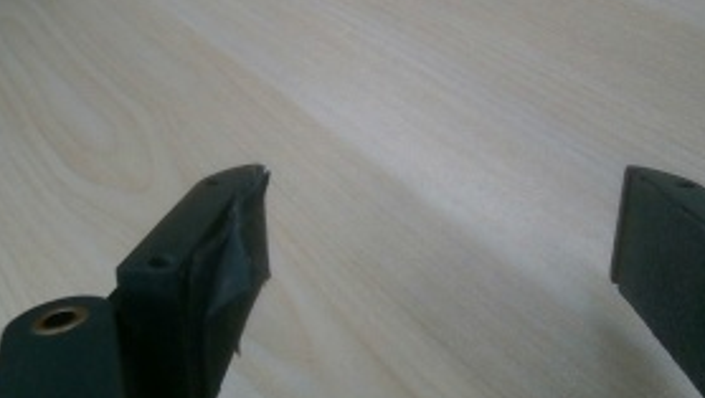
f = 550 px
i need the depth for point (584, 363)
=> Roughly 11.7 centimeters
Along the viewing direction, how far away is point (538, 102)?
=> Roughly 14.4 centimeters
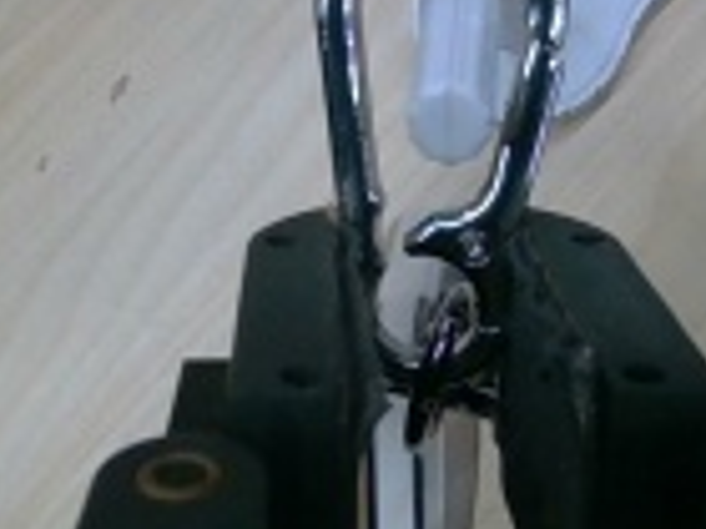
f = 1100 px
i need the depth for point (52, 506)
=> Roughly 33.0 centimeters
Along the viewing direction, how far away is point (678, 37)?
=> Roughly 29.7 centimeters
